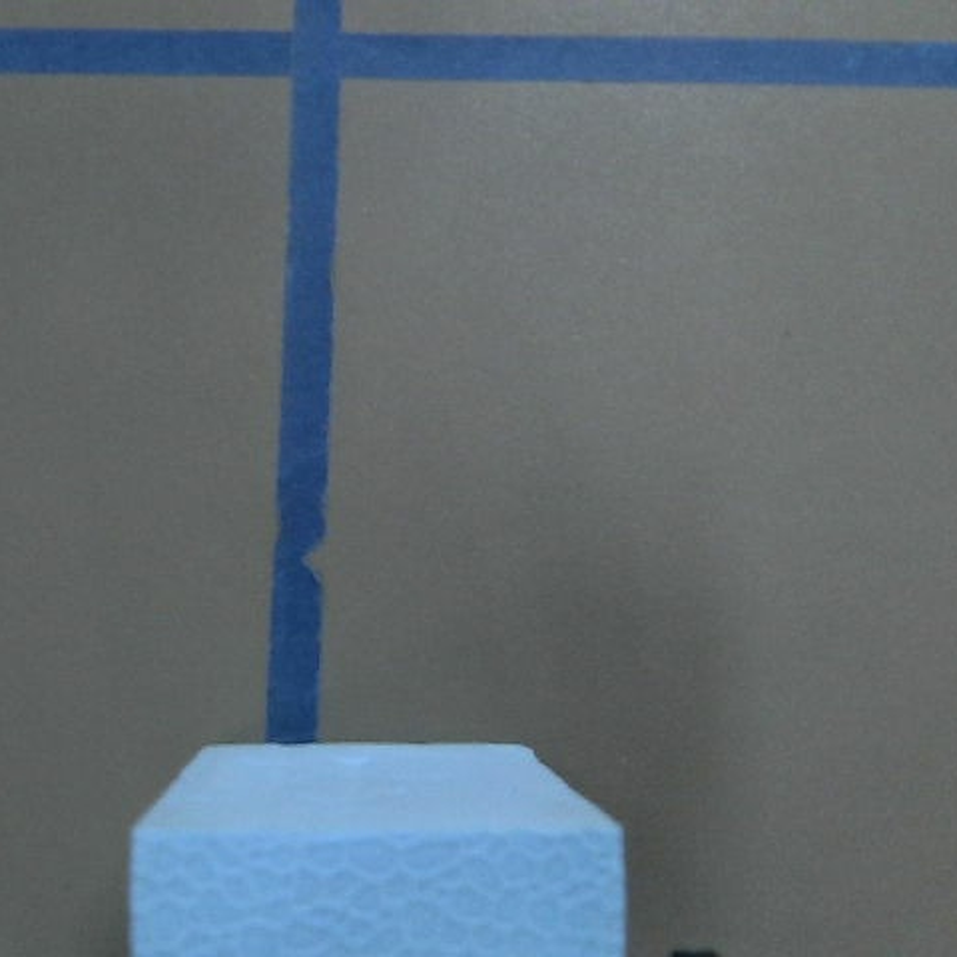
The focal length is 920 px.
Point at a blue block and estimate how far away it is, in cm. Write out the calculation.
Location: (280, 848)
Edge pixels: (132, 850), (621, 850)
Span in pixels = 621 - 132 = 489 px
Real span: about 5.9 cm
Depth = focal length * real span / span in pixels = 920 * 5.9 / 489 = 11.1 cm
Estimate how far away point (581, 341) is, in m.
0.18
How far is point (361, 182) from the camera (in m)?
0.19
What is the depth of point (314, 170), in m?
0.19
